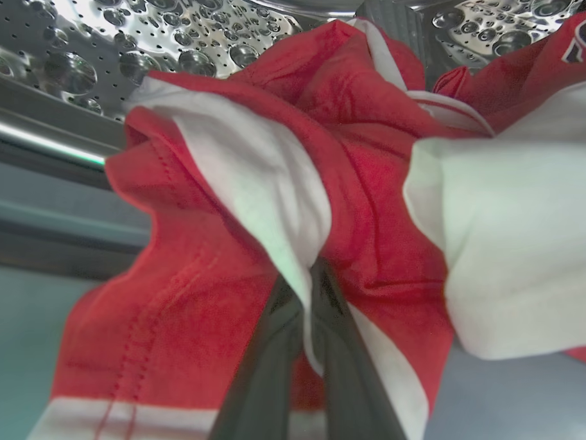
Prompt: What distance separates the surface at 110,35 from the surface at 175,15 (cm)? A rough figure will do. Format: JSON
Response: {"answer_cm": 5}

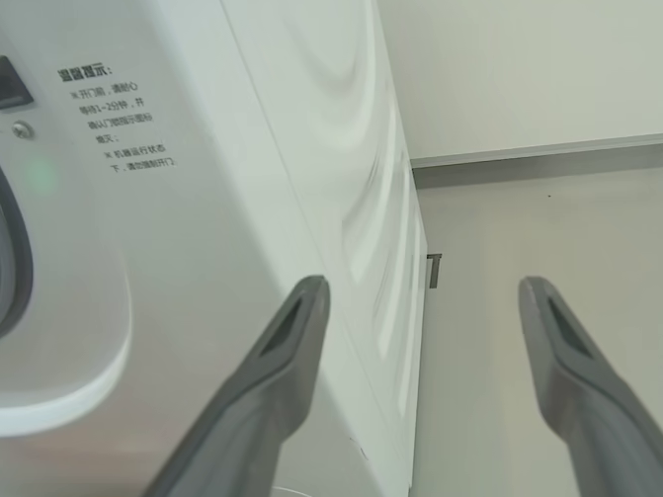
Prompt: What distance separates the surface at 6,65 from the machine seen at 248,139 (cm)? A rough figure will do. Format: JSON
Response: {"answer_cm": 11}

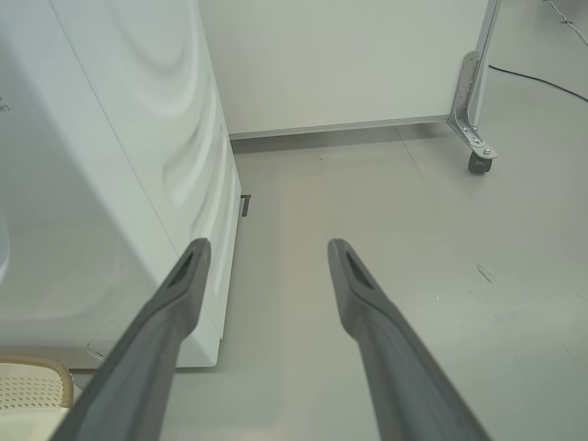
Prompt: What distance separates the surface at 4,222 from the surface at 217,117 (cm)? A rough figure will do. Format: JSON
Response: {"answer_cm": 45}

